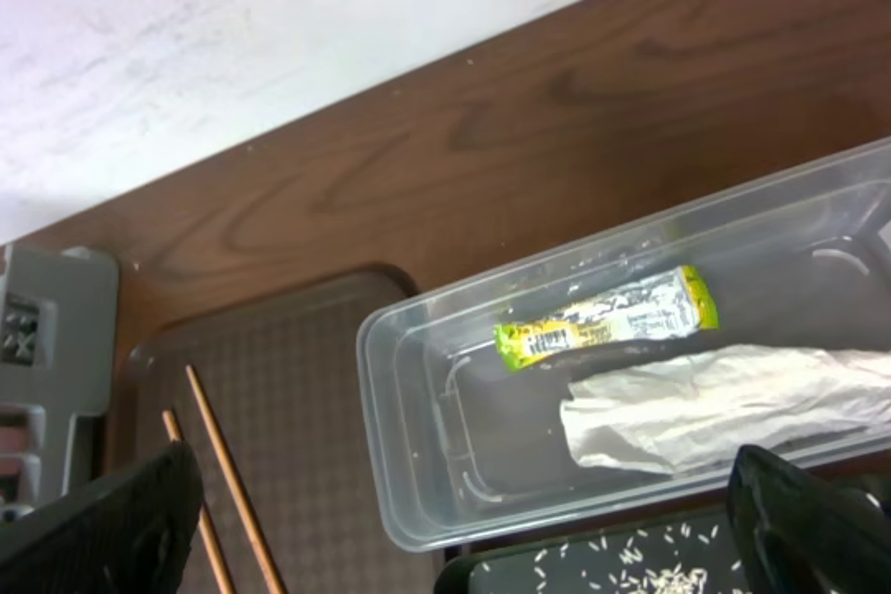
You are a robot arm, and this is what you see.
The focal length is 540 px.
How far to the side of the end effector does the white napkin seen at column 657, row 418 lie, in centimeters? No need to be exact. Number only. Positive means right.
12
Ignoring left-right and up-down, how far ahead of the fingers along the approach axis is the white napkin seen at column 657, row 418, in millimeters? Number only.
190
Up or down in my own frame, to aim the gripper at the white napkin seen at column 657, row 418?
down
